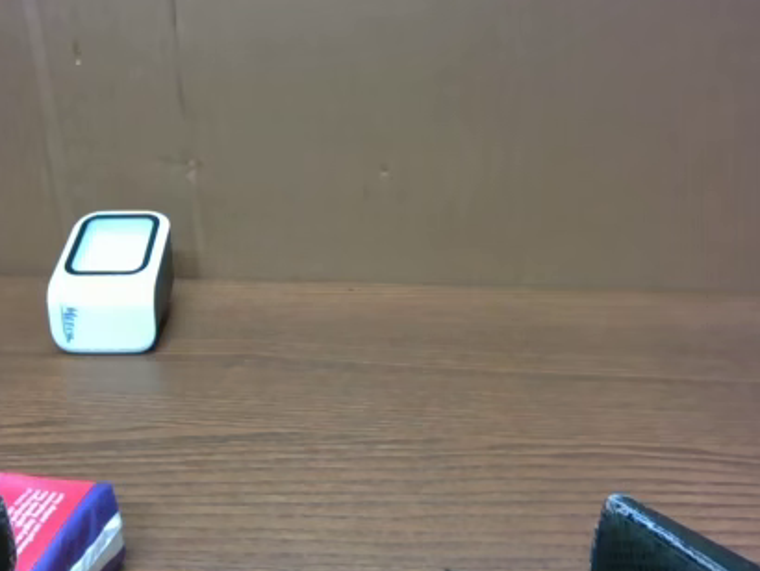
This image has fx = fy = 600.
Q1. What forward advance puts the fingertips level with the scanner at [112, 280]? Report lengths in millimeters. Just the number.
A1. 384

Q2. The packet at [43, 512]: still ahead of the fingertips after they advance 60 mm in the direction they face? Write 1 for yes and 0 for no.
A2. 1

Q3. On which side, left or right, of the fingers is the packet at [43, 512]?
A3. left

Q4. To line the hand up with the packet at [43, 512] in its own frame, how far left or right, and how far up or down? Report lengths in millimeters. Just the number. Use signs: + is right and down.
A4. [-115, 124]

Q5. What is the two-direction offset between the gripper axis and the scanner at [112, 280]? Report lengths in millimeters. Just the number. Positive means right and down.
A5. [-155, 113]

